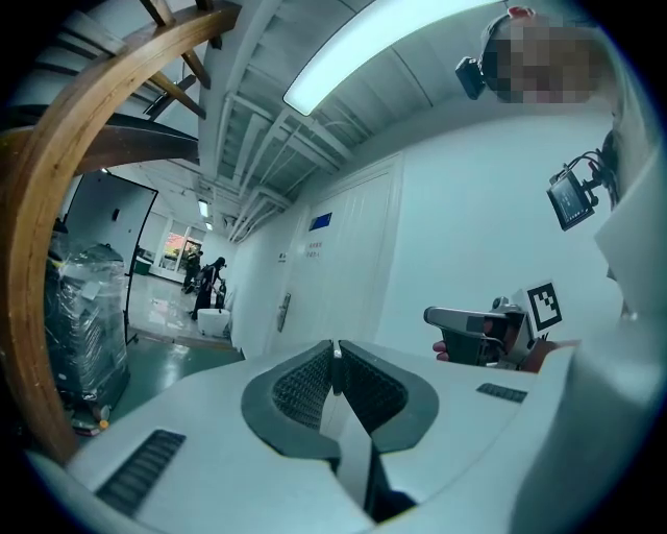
> Quick check: how far is the spot at <418, 148> from the spot at <352, 162> (feet)?
Around 2.1 ft
> i need the depth for the spot at <359, 367>
(Unit: feet)
Around 0.3 ft
> which is nearer, the spot at <219, 200> or the spot at <352, 162>
The spot at <352, 162>
> Can you tell how much farther the camera is from the spot at <270, 215> than from the spot at <287, 325> (feet)?
Around 5.4 ft
> Identify the one closer to the camera: the spot at <301, 250> or the spot at <418, 148>.
The spot at <418, 148>
> Not the pixel distance, the real one: how far is the spot at <287, 325> from the spot at <270, 215> (feet)?
Around 7.8 ft
> How far apart, point to point, are the spot at <219, 200> and the spot at <301, 250> (feet)?
Around 9.7 ft
